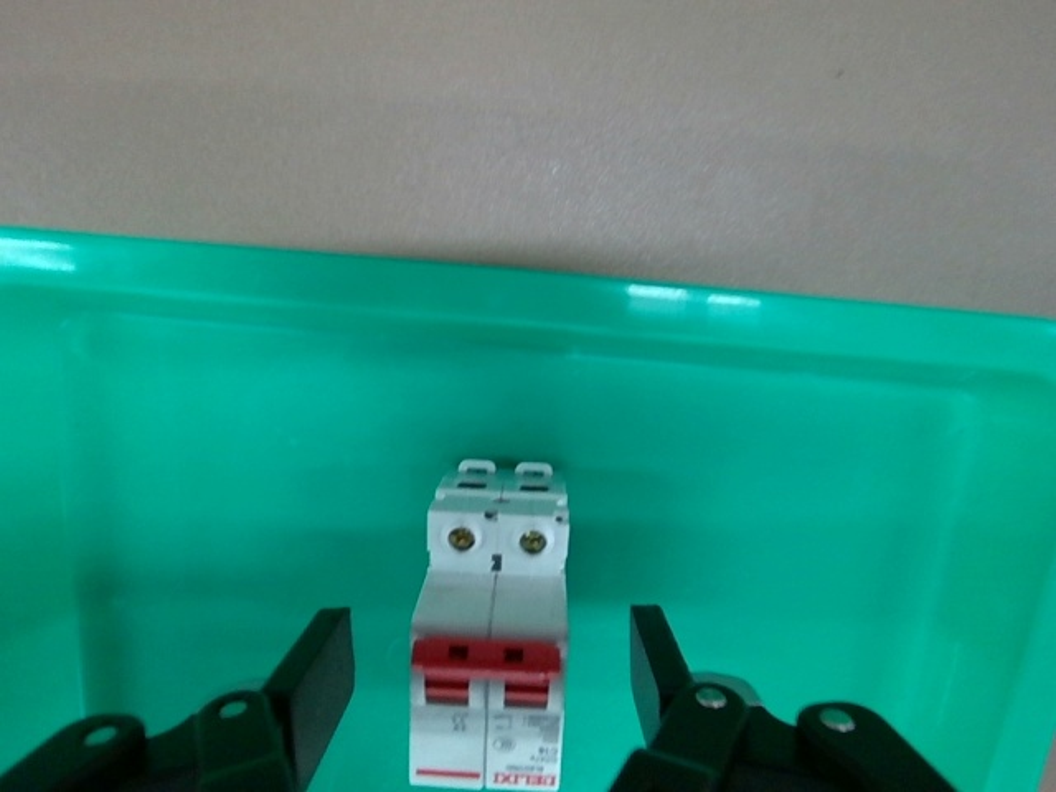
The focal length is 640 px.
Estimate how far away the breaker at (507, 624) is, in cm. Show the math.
Actual span ≈ 3.4 cm
Endpoints: (411, 622), (566, 626)
Apparent span = √((566 - 411)² + (626 - 622)²) = 155 px
Depth = focal length · actual span / apparent span = 640 · 3.4 / 155 = 14.0 cm
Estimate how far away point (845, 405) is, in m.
0.191
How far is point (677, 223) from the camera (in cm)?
18.2
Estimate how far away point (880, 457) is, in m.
0.194
